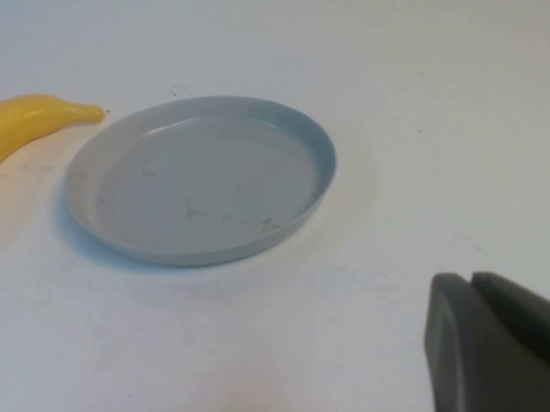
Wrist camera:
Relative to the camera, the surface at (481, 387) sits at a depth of 0.072 meters.
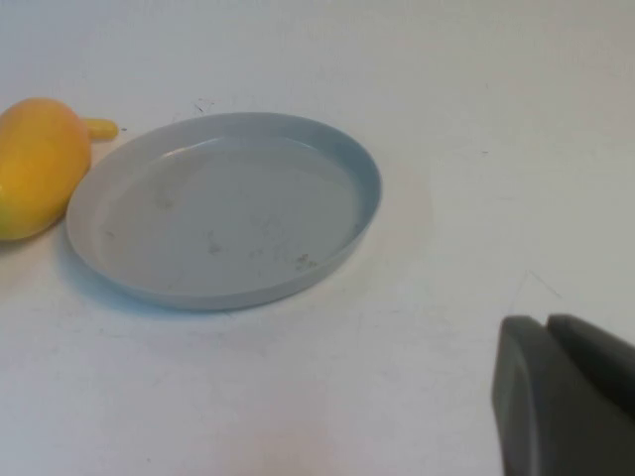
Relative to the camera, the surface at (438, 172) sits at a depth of 0.396 meters.
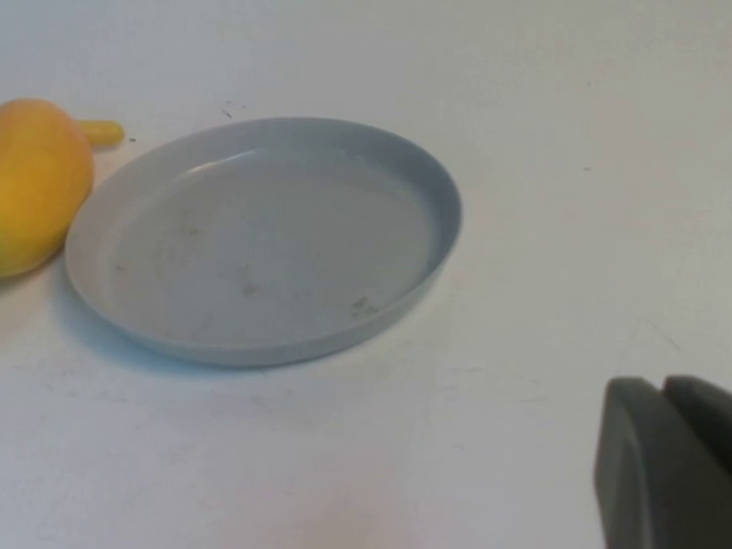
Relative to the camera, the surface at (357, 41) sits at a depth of 0.541 meters.
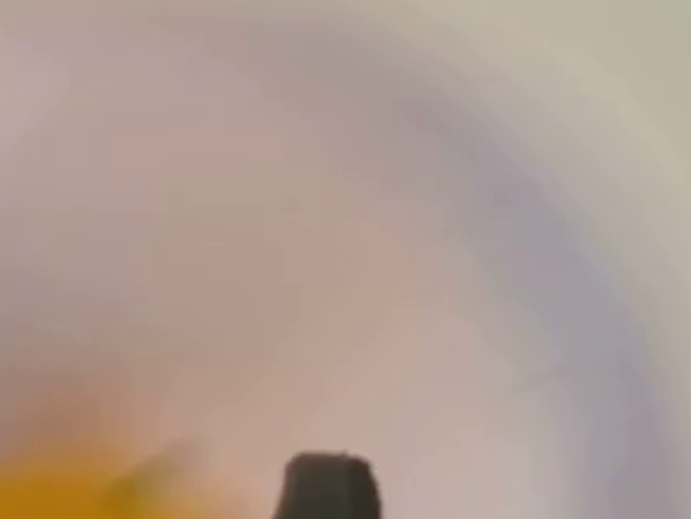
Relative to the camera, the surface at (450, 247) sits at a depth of 0.213 meters.
